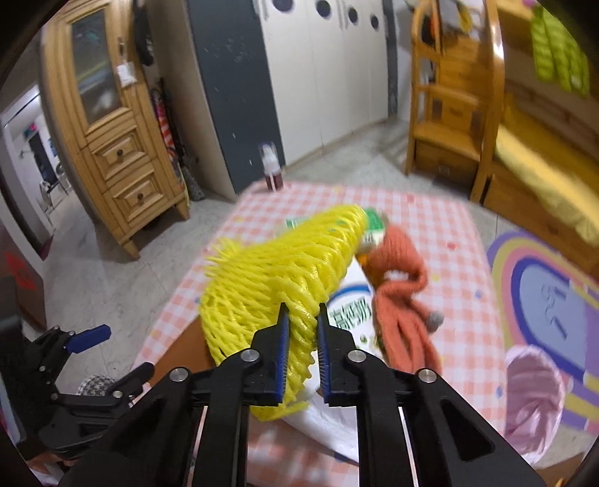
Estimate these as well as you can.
foreground pick, pixel (285, 310) vs pixel (336, 62): pixel (285, 310)
pixel (340, 145) range from camera: 1.66 meters
camera-to-pixel (341, 395) distance: 0.06 meters
pixel (477, 166) observed depth: 0.93 meters
pixel (309, 322)-pixel (367, 237) closer to camera: pixel (309, 322)
est. distance pixel (309, 322) to pixel (340, 145): 1.81 meters
measured distance pixel (336, 62) to pixel (285, 310): 1.75 meters
